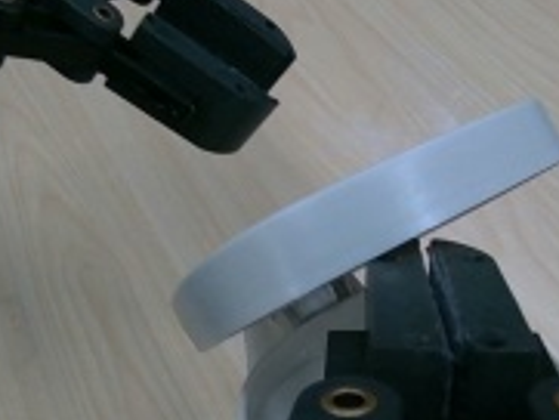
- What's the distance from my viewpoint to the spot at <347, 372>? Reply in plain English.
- Seen from the camera, the spot at <347, 372> lies at a depth of 8.2 cm.
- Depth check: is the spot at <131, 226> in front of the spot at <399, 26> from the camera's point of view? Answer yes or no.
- Yes.
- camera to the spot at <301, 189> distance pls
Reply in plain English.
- Relative to the camera, the spot at <301, 189> sits at a depth of 33.6 cm.
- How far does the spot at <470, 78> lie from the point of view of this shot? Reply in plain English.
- The distance between the lens and the spot at <470, 78> is 39.1 cm.
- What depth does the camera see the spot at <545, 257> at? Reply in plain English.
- Measured from the camera, the spot at <545, 257> is 29.9 cm away.
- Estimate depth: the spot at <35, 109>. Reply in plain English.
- The distance between the lens and the spot at <35, 109> is 38.7 cm.
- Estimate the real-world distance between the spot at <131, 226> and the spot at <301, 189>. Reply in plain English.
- In the real scene, the spot at <131, 226> and the spot at <301, 189> are separated by 8.2 cm, point to point.
